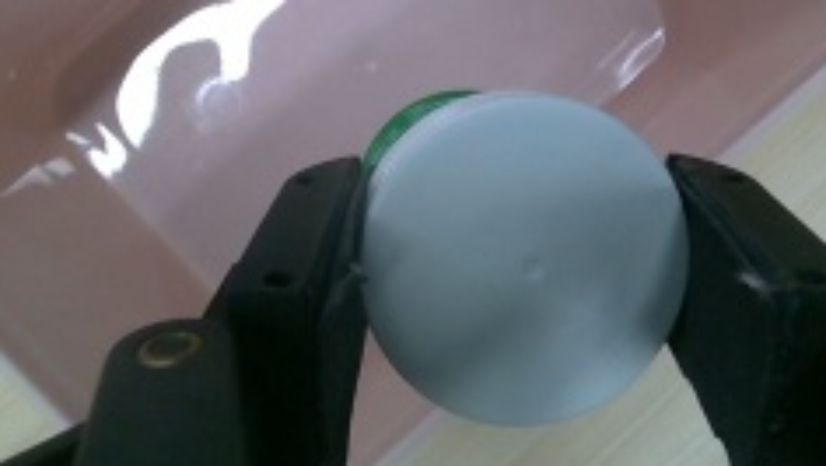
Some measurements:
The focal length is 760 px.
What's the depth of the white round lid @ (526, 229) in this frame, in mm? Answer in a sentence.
From the lens, the white round lid @ (526, 229) is about 90 mm away.

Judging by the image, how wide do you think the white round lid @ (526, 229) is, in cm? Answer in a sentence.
To grasp the white round lid @ (526, 229), the gripper must open about 3.9 cm.

